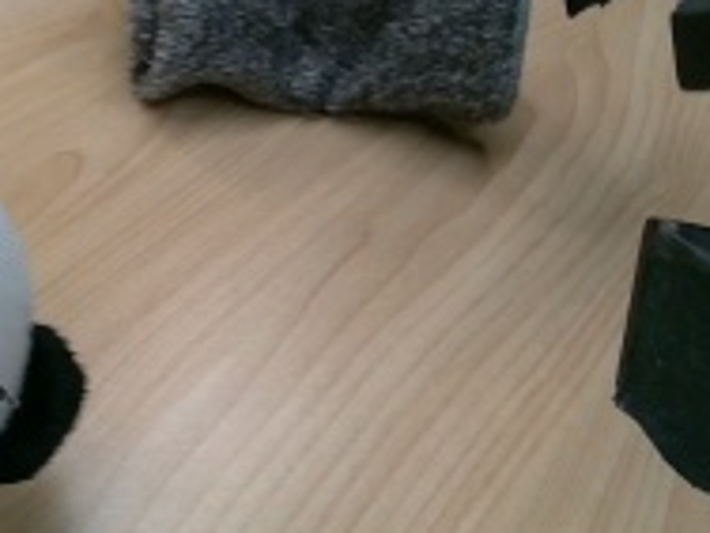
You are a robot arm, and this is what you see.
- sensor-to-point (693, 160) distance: 384 mm.
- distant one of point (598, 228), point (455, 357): Point (598, 228).
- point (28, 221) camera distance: 245 mm.
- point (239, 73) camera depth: 298 mm.
